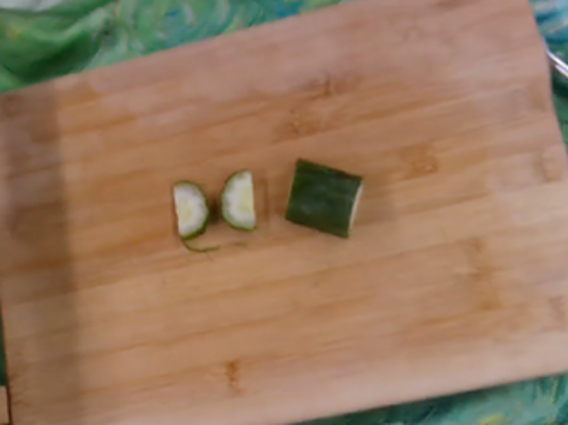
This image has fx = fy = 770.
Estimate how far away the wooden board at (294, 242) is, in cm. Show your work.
Physical size ≈ 23.4 cm
Edges: (253, 30), (329, 415)
Size in the image = √((329 - 253)² + (415 - 30)²) = 392 px
Distance from the camera = focal length · physical size / size in the image = 770 · 23.4 / 392 = 46.0 cm
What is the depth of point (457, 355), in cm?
40.9
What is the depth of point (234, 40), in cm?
47.4
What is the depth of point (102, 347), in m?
0.449
